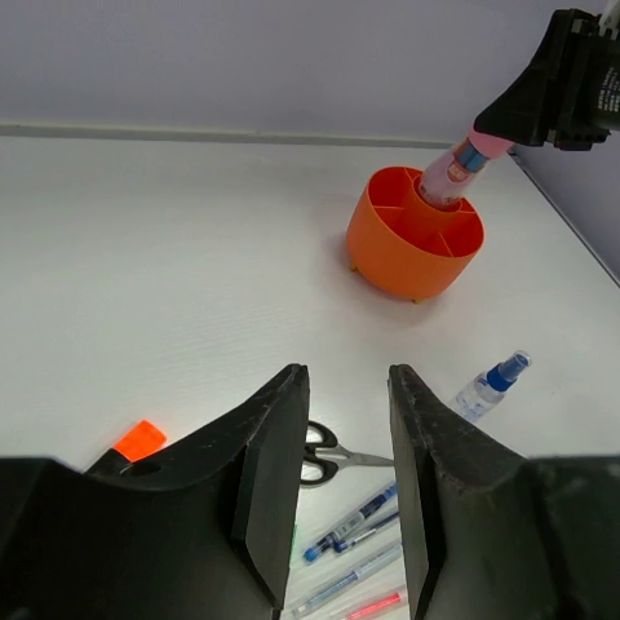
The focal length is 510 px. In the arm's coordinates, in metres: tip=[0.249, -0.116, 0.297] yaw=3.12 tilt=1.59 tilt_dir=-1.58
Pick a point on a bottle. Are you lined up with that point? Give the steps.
Bottle: at (485, 393)
Where the gripper would land if lowered vertically: (211, 587)
Error right in the picture ~ 0.205 m
Error up in the picture ~ 0.161 m
Picture right, in the arm's axes = (cos(yaw), sin(yaw)) = (cos(3.12), sin(3.12)) = (-1.000, 0.022)
Picture up, in the arm's axes = (-sin(yaw), cos(yaw)) = (-0.022, -1.000)
Move = error right * picture right + error up * picture up = 0.205 * (-1.000, 0.022) + 0.161 * (-0.022, -1.000) = (-0.209, -0.156) m
Target = tip + move = (0.249, -0.116) + (-0.209, -0.156) = (0.040, -0.272) m
Distance to move = sqrt((-0.209)**2 + (-0.156)**2) = 0.261 m
Lined up (within 0.02 m)? 0.261 >= 0.02, so no
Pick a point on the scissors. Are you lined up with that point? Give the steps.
Scissors: at (324, 448)
Where the gripper would land if lowered vertically: (211, 587)
Error right in the picture ~ 0.077 m
Error up in the picture ~ 0.119 m
Picture right, in the arm's axes = (cos(yaw), sin(yaw)) = (cos(3.12), sin(3.12)) = (-1.000, 0.022)
Picture up, in the arm's axes = (-sin(yaw), cos(yaw)) = (-0.022, -1.000)
Move = error right * picture right + error up * picture up = 0.077 * (-1.000, 0.022) + 0.119 * (-0.022, -1.000) = (-0.080, -0.117) m
Target = tip + move = (0.249, -0.116) + (-0.080, -0.117) = (0.169, -0.233) m
Distance to move = sqrt((-0.080)**2 + (-0.117)**2) = 0.142 m
Lined up (within 0.02 m)? 0.142 >= 0.02, so no
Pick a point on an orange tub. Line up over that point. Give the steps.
Orange tub: at (410, 248)
Where the gripper would land if lowered vertically: (211, 587)
Error right in the picture ~ 0.131 m
Error up in the picture ~ 0.311 m
Picture right, in the arm's axes = (cos(yaw), sin(yaw)) = (cos(3.12), sin(3.12)) = (-1.000, 0.022)
Picture up, in the arm's axes = (-sin(yaw), cos(yaw)) = (-0.022, -1.000)
Move = error right * picture right + error up * picture up = 0.131 * (-1.000, 0.022) + 0.311 * (-0.022, -1.000) = (-0.138, -0.308) m
Target = tip + move = (0.249, -0.116) + (-0.138, -0.308) = (0.111, -0.424) m
Distance to move = sqrt((-0.138)**2 + (-0.308)**2) = 0.338 m
Already lined up (within 0.02 m)? 0.338 >= 0.02, so no
